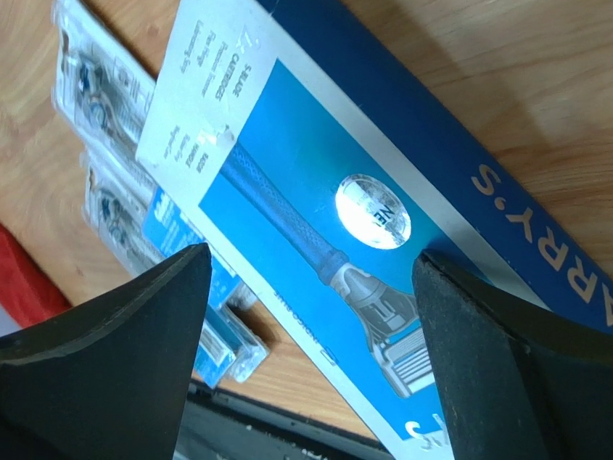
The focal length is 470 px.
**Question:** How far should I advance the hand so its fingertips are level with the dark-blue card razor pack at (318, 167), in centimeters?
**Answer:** Around 2.0 centimeters forward.

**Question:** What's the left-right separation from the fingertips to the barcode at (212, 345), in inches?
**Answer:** Should be 2.7 inches left.

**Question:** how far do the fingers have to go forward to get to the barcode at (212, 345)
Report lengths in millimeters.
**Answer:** Roughly 37 millimeters ahead of the tips.

